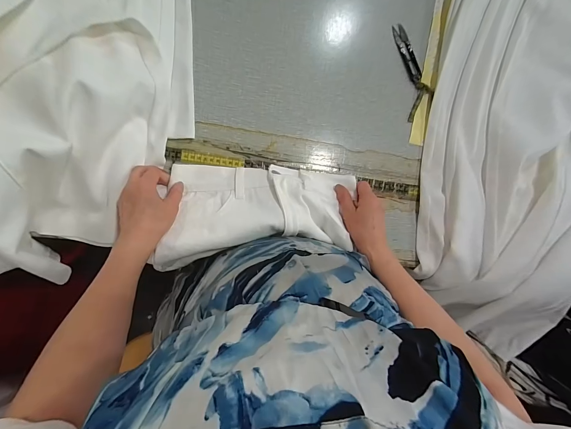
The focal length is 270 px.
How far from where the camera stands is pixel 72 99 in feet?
1.020

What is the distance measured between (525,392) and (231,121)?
30.92 inches

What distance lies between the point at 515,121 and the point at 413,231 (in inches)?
9.62

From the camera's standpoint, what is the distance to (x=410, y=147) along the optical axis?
1.610ft

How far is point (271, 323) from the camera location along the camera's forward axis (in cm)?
19.0

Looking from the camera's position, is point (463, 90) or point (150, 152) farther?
point (463, 90)

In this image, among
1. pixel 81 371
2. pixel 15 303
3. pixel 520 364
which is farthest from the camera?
pixel 15 303

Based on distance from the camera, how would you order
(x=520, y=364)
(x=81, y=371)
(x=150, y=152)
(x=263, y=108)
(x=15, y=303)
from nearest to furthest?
(x=81, y=371), (x=150, y=152), (x=263, y=108), (x=520, y=364), (x=15, y=303)

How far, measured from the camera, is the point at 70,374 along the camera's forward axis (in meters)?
0.250

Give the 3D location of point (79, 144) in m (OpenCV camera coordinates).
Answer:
(-0.256, -0.088, 0.339)

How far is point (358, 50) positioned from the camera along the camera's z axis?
46.4 cm

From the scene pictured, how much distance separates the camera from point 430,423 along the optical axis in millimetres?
142

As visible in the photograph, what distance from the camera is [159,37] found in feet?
1.306

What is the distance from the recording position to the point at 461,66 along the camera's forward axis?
0.469 metres

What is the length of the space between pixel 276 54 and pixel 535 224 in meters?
0.513

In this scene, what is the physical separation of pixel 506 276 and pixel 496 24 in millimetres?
428

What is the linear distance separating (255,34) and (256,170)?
22.1 cm

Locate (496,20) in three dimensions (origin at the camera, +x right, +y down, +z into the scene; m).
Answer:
(0.354, -0.324, 0.455)

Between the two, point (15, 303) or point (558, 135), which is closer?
point (558, 135)

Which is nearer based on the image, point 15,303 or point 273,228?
point 273,228

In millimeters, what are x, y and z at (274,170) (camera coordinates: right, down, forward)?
(-17, -71, 435)

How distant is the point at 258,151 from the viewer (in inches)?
17.76

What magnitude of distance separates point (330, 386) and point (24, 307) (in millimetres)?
993
